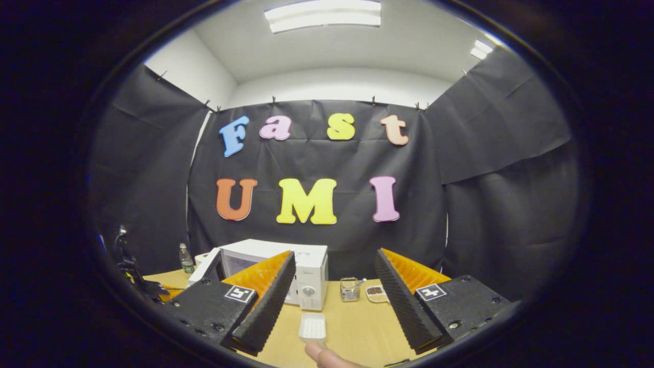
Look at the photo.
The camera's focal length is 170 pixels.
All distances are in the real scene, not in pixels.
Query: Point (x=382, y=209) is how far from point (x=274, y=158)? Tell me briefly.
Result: My estimate is 758 mm.
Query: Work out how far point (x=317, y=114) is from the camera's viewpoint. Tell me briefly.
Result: Depth: 1079 mm.
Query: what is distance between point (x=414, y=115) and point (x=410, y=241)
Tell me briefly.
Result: About 1069 mm.
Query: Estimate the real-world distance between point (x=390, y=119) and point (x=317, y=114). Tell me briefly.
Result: ~537 mm
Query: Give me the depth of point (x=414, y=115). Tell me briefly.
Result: I'd estimate 1066 mm.
